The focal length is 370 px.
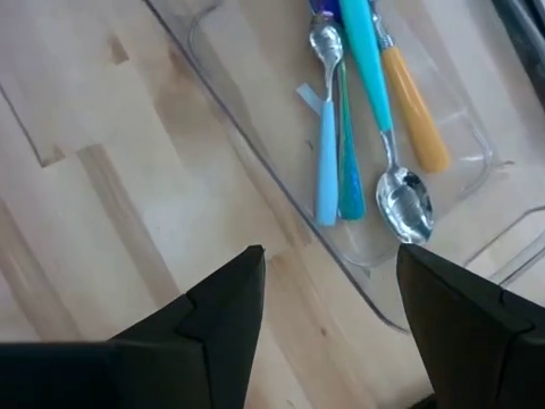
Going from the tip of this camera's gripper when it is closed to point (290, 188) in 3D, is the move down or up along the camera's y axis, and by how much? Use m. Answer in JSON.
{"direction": "up", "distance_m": 0.030}

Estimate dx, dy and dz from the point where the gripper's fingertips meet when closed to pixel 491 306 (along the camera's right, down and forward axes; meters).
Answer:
(0.022, 0.002, -0.041)

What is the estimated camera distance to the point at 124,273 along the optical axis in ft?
0.88

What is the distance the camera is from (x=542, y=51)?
0.26 metres

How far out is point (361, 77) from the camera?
0.861ft

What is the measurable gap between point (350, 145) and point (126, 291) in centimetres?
18.9

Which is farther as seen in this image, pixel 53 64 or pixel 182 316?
pixel 53 64

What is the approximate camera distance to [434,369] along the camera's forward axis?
9.0 cm

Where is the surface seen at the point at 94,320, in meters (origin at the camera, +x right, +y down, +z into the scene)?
(-0.123, 0.081, 0.267)

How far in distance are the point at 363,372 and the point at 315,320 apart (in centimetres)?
5.4

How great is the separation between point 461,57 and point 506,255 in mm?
159

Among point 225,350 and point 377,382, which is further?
point 377,382

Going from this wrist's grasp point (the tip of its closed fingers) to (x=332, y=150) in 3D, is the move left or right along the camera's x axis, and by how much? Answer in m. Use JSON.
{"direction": "right", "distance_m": 0.023}

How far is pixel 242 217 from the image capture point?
271 mm

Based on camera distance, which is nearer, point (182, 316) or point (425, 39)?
point (182, 316)

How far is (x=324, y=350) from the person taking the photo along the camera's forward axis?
270 millimetres

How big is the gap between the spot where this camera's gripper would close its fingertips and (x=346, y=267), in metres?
0.17

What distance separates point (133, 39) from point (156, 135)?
71mm

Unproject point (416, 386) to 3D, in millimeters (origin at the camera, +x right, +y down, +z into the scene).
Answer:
(109, 138, 271)

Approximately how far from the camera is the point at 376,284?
271mm

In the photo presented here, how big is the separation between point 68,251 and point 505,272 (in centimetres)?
32.3

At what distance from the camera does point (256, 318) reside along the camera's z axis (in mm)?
93

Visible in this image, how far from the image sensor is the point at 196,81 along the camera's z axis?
0.27 meters

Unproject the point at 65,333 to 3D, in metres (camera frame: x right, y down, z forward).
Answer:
(-0.142, 0.089, 0.267)

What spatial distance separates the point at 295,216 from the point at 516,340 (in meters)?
0.21
